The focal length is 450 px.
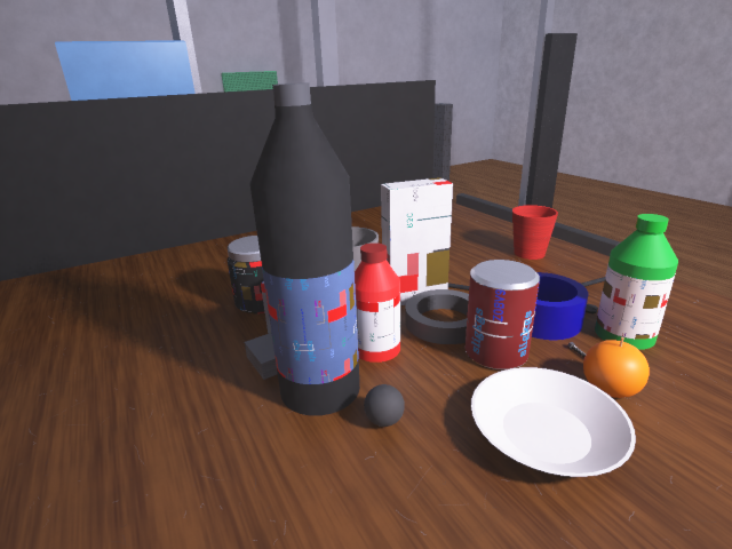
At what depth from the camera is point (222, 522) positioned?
353 millimetres

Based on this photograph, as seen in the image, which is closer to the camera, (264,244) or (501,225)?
(264,244)

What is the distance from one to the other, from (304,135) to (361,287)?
7.59 inches

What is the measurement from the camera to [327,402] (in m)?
0.451

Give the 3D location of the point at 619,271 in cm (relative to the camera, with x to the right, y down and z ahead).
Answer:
(29.5, -0.3, 52.1)

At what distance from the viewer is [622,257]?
20.30 inches

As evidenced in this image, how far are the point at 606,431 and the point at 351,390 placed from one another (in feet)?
0.798

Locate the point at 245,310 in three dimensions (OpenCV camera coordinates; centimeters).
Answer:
(-17.5, 5.2, 64.7)

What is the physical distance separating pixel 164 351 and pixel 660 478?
0.548 metres

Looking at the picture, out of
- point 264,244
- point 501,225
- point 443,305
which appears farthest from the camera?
point 501,225

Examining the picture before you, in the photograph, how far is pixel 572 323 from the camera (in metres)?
0.559

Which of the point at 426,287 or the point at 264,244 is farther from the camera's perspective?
the point at 426,287

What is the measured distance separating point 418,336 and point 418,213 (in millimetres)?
166

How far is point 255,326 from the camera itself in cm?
62.1

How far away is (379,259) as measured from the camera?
497mm

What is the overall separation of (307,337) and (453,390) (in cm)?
17.7

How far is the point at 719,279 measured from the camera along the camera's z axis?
211.7 centimetres

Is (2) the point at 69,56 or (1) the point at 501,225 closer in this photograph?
(1) the point at 501,225

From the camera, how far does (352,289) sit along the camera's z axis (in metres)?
0.432

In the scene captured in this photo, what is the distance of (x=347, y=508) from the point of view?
0.360m

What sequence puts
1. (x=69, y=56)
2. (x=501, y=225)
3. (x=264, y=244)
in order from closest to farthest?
(x=264, y=244)
(x=501, y=225)
(x=69, y=56)

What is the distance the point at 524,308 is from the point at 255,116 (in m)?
0.702

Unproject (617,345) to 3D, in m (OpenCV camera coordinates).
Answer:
(0.255, 0.073, 0.455)
